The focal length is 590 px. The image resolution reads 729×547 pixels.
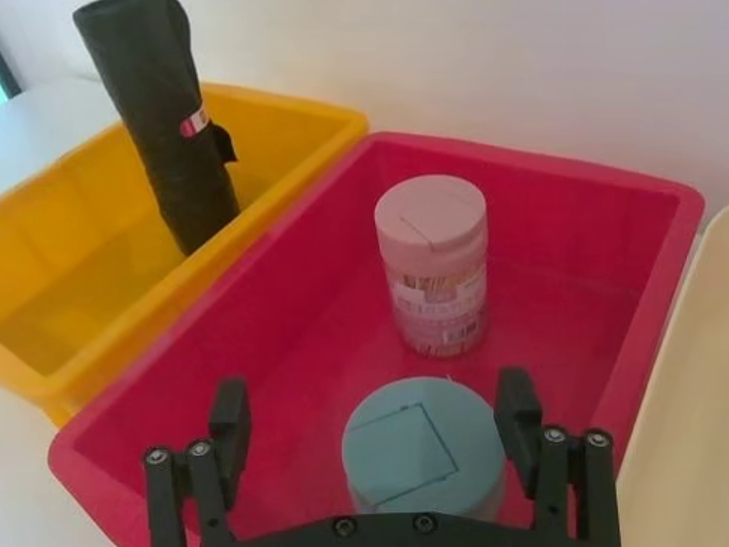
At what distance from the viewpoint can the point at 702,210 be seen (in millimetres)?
254

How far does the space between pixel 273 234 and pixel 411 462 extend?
151 millimetres

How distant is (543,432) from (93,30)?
27.9 centimetres

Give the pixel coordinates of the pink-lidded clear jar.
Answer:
(431, 258)

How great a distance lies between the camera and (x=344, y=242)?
0.333m

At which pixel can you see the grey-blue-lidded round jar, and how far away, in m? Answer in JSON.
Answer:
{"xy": [419, 454], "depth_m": 0.170}

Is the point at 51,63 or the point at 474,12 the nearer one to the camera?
the point at 474,12

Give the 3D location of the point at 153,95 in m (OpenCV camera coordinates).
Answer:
(-0.114, -0.096, 0.314)

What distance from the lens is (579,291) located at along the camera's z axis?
0.316 meters

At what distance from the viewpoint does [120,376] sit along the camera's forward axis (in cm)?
23.3

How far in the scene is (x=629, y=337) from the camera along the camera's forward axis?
0.683 feet

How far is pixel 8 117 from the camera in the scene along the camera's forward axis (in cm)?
62.4

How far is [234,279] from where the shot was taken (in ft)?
0.881

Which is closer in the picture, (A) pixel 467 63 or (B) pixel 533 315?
(B) pixel 533 315

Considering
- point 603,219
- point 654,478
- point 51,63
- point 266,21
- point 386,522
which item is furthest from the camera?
point 51,63

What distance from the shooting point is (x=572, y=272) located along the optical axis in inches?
12.54

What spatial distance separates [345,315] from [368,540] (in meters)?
0.219

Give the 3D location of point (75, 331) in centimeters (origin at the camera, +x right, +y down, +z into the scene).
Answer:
(-17.8, 3.6, 35.8)

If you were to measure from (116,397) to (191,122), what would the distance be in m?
0.172
